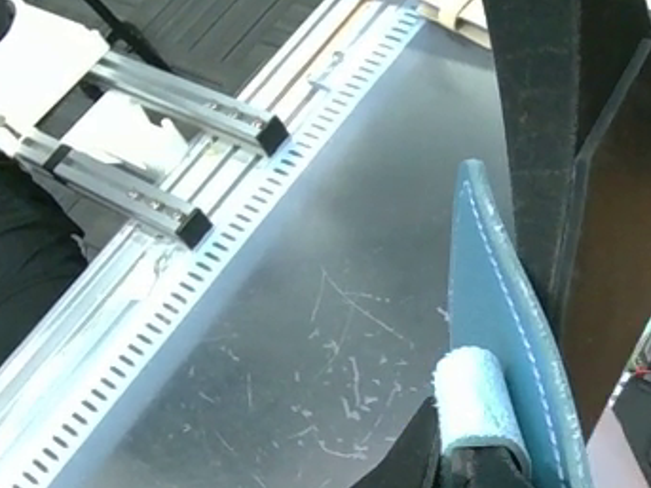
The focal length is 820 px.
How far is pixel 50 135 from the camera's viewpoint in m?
0.87

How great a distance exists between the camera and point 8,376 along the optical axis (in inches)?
29.10

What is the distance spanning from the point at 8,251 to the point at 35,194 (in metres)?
0.08

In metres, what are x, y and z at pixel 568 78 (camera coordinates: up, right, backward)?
(0.025, 0.037, -0.121)

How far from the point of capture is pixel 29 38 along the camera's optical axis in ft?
2.91

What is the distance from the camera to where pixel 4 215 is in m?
0.87

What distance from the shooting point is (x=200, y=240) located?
743mm

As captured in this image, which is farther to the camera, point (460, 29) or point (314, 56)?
point (314, 56)

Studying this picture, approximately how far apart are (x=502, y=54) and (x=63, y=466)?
613 millimetres

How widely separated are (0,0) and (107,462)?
0.49 m

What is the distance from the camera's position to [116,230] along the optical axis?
81.5 cm

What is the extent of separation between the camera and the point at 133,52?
2371 millimetres

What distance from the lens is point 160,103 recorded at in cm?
84.7

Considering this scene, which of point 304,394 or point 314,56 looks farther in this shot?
point 314,56

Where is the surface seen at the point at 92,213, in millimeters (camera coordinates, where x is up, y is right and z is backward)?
(27, -222, -872)

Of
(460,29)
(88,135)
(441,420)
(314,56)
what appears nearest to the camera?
(441,420)

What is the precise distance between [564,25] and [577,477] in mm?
66

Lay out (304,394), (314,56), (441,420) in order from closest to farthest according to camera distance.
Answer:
(441,420), (304,394), (314,56)

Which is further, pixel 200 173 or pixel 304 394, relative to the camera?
pixel 200 173

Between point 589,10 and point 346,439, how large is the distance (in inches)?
19.27

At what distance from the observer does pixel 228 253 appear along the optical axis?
2.369 ft

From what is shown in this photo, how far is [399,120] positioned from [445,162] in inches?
2.81

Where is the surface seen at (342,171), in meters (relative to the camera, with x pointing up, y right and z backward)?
(0.061, 0.019, -0.726)
